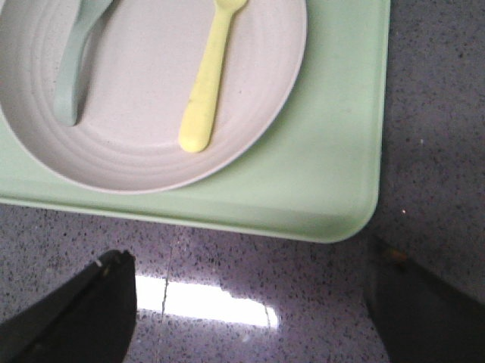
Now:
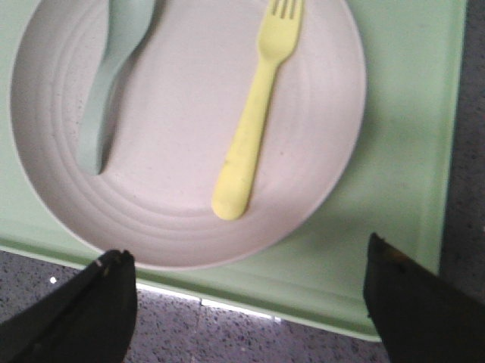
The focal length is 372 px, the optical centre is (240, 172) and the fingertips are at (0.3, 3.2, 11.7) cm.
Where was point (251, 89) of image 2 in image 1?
[210, 36]
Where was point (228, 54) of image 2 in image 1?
[189, 9]
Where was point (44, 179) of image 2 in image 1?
[26, 132]
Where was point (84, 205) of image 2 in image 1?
[63, 152]
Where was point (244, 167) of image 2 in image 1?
[206, 103]
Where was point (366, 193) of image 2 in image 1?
[313, 118]
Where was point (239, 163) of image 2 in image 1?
[201, 100]
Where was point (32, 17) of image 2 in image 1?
out of view
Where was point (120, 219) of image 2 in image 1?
[96, 162]
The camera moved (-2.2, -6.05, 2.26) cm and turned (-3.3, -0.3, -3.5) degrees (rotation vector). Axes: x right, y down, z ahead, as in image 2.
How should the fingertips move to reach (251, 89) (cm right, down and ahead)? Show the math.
Same point in image 1: (210, 36)
Lens distortion: small
Without the rotation = (210, 36) rotated by (3.3, 0.3, 3.5) degrees = (220, 10)
Shift in y = 10 − 89 = -79 px
Pixels from centre = 10 − 172 = -162 px
Depth = (focal length × move down − pixels from centre × move ahead) ÷ shift = (372 × (-6.05) − (-162) × 2.26) ÷ (-79) = (-2250.6 − (-366.12)) ÷ (-79) = -1884.48 ÷ (-79) = 23.9 cm
Right of the camera = (x − centre x) × depth ÷ focal length = (251 − 240) × 23.9 ÷ 372 = 0.7 cm
Down from the camera = (y − centre y) × depth ÷ focal length = (89 − 172) × 23.9 ÷ 372 = -5.3 cm
Offset = (right, down, depth) − fingertips = (0.7, -5.3, 23.9) − (0.3, 3.2, 11.7) = (0.4, -8.5, 12.2) cm
Between the fingers? no
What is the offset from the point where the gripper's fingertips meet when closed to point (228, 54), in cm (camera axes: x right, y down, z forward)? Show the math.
Same point in image 1: (189, 9)
Lens distortion: small
Without the rotation = (189, 9) rotated by (3.3, 0.3, 3.5) degrees = (201, -20)
Shift in y = -20 − 54 = -74 px
Pixels from centre = -20 − 172 = -192 px
Depth = (focal length × move down − pixels from centre × move ahead) ÷ shift = (372 × (-6.05) − (-192) × 2.26) ÷ (-74) = (-2250.6 − (-433.92)) ÷ (-74) = -1816.68 ÷ (-74) = 24.5 cm
Right of the camera = (x − centre x) × depth ÷ focal length = (228 − 240) × 24.5 ÷ 372 = -0.8 cm
Down from the camera = (y − centre y) × depth ÷ focal length = (54 − 172) × 24.5 ÷ 372 = -7.8 cm
Offset = (right, down, depth) − fingertips = (-0.8, -7.8, 24.5) − (0.3, 3.2, 11.7) = (-1.1, -11.0, 12.8) cm
Between the fingers? no
